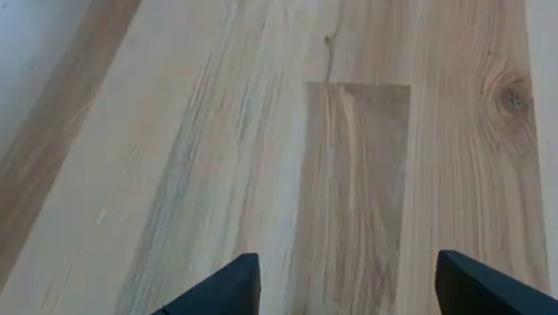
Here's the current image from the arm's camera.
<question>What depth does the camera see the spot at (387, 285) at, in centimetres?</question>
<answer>about 12.8 centimetres</answer>
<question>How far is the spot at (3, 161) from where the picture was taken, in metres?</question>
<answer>about 0.184 metres</answer>
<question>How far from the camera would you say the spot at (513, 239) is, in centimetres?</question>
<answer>about 12.9 centimetres</answer>
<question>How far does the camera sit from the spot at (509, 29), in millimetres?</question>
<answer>about 175 millimetres</answer>
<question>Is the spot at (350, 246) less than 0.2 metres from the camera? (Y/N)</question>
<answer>Y</answer>
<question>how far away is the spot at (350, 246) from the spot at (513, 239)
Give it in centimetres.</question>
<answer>about 5.0 centimetres</answer>
